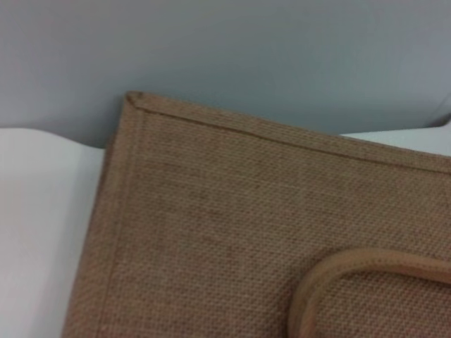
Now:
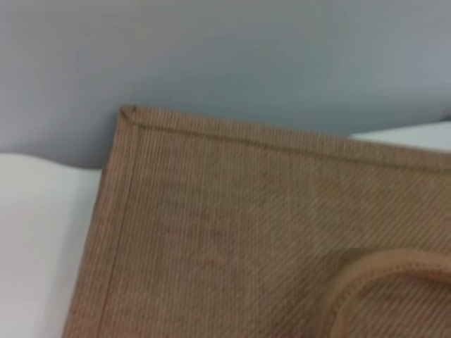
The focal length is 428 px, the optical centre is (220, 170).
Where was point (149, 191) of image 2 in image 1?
[152, 172]
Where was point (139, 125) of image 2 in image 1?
[144, 110]
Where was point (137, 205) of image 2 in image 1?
[140, 184]
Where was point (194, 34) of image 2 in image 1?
[204, 29]
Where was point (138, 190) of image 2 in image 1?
[141, 170]
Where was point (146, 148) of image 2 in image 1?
[150, 132]
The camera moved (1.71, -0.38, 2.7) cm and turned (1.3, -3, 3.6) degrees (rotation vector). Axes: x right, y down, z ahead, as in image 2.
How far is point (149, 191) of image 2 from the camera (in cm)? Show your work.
In image 1: (152, 172)
Lens distortion: small
With the camera's turn undone = (152, 172) rotated by (-1.3, 3, -3.6) degrees = (175, 185)
Shift in x = 175 - 149 = 26 px
Pixels from centre = 175 - 220 = -45 px
Depth = (focal length * move right - pixels from centre * move ahead) / shift = (428 * 1.71 - (-45) * 2.7) / 26 = (731.88 - (-121.5)) / 26 = 853.38 / 26 = 32.8 cm
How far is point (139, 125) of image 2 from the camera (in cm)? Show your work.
In image 1: (144, 110)
Lens distortion: small
With the camera's turn undone = (144, 110) rotated by (-1.3, 3, -3.6) degrees = (164, 124)
Shift in x = 164 - 139 = 25 px
Pixels from centre = 164 - 220 = -56 px
Depth = (focal length * move right - pixels from centre * move ahead) / shift = (428 * 1.71 - (-56) * 2.7) / 25 = (731.88 - (-151.2)) / 25 = 883.08 / 25 = 35.3 cm
